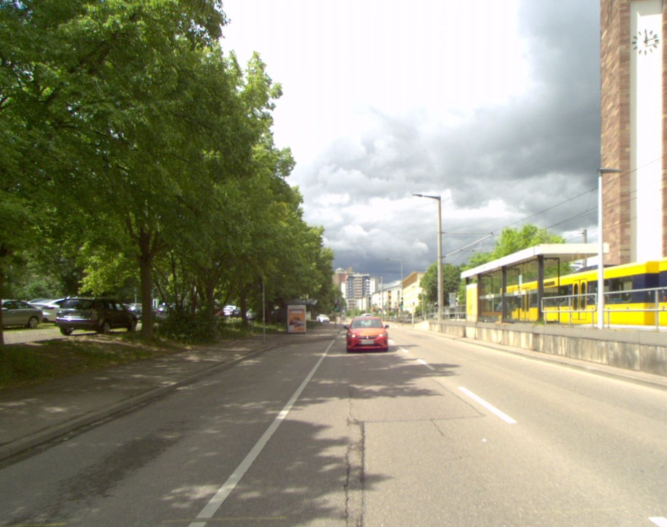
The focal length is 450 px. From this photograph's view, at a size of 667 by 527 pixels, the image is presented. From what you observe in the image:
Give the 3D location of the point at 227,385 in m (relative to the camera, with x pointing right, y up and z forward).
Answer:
(-2.61, -3.11, 11.46)

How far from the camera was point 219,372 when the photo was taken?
45.4 ft

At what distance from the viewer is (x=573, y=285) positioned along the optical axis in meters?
22.6

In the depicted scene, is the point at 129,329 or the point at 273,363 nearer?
the point at 273,363

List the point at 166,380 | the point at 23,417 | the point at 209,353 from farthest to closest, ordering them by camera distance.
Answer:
the point at 209,353, the point at 166,380, the point at 23,417

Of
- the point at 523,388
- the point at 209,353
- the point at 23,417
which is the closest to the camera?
the point at 23,417

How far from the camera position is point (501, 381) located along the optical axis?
32.0 ft

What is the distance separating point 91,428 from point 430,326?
98.9 feet

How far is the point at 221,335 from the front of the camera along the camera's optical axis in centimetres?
2403

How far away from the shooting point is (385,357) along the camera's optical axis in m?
16.2

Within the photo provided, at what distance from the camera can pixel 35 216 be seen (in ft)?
27.0

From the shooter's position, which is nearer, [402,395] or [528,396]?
[528,396]

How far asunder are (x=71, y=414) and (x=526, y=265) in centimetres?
1386

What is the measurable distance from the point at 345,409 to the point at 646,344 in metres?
6.32

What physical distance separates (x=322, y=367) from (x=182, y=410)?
6.17 metres

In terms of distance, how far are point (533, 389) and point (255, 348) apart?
1562cm

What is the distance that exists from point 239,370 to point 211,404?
5.68 m

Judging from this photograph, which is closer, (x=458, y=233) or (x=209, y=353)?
(x=209, y=353)

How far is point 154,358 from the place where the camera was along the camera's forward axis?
1678 centimetres

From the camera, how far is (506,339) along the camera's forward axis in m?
17.0

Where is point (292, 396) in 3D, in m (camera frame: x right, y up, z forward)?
(-0.83, -2.80, 9.33)

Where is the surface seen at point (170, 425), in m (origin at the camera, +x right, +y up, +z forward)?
(-2.61, -2.64, 7.37)

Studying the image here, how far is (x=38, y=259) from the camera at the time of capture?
8.35 meters
